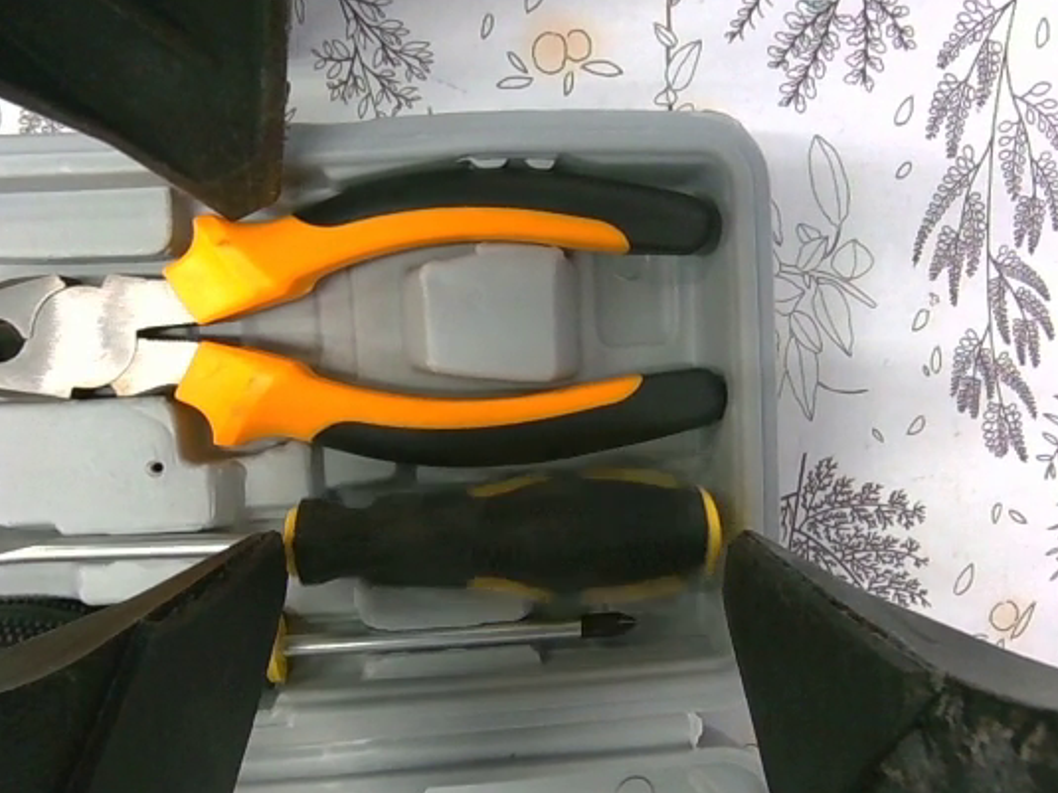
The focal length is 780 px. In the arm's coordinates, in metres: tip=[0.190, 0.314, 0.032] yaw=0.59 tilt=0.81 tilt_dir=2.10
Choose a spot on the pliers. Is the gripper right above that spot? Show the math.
Pliers: pixel (56, 337)
Where the gripper would land: (501, 550)
Error right in the picture: about -0.086 m
Error up in the picture: about 0.042 m
Picture right, in the arm's axes = (cos(yaw), sin(yaw)) = (cos(0.59), sin(0.59)) = (0.831, 0.556)
Picture up, in the arm's axes = (-sin(yaw), cos(yaw)) = (-0.556, 0.831)
Move = error right * picture right + error up * picture up = -0.086 * (0.831, 0.556) + 0.042 * (-0.556, 0.831) = (-0.095, -0.013) m
Target = tip + move = (0.190, 0.314) + (-0.095, -0.013) = (0.095, 0.301) m
Length of the move = sqrt((-0.095)^2 + (-0.013)^2) = 0.096 m
Lined up (within 0.02 m)? 0.096 >= 0.02, so no
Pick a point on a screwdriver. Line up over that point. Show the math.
Screwdriver: pixel (602, 532)
Where the gripper would land: (501, 550)
Error right in the picture: about 0.019 m
Error up in the picture: about 0.003 m
Picture right, in the arm's axes = (cos(yaw), sin(yaw)) = (cos(0.59), sin(0.59)) = (0.831, 0.556)
Picture up, in the arm's axes = (-sin(yaw), cos(yaw)) = (-0.556, 0.831)
Move = error right * picture right + error up * picture up = 0.019 * (0.831, 0.556) + 0.003 * (-0.556, 0.831) = (0.014, 0.013) m
Target = tip + move = (0.190, 0.314) + (0.014, 0.013) = (0.204, 0.327) m
Length of the move = sqrt(0.014^2 + 0.013^2) = 0.019 m
Lined up before moving (within 0.02 m)? 0.019 < 0.02, so yes
